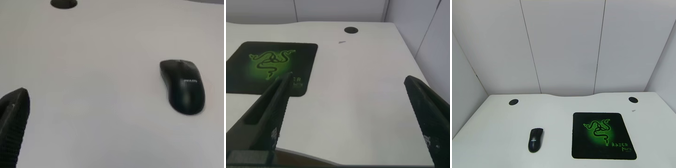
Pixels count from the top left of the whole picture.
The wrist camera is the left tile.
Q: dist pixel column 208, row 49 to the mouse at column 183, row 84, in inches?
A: 6.6 inches
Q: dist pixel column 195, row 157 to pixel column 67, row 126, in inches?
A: 6.8 inches
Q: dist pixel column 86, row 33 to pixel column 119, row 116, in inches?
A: 8.7 inches
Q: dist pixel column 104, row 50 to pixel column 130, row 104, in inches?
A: 5.5 inches
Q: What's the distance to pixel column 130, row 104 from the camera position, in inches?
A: 16.3 inches
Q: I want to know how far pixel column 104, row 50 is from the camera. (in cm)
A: 51.3 centimeters
